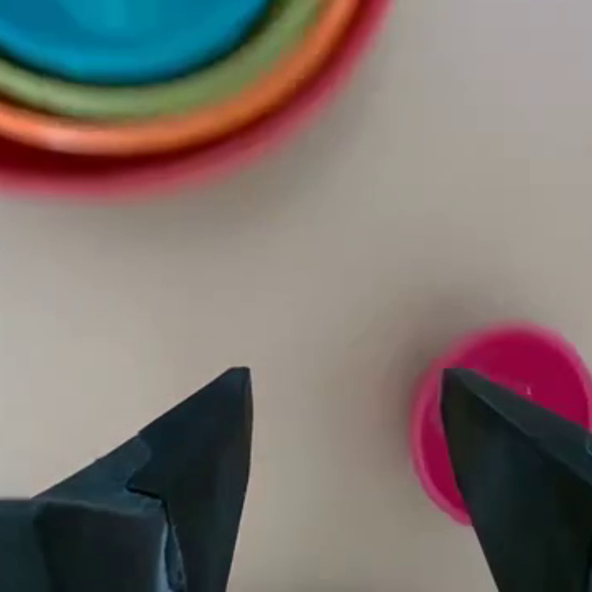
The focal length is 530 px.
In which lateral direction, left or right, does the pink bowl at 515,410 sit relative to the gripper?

The pink bowl at 515,410? right.

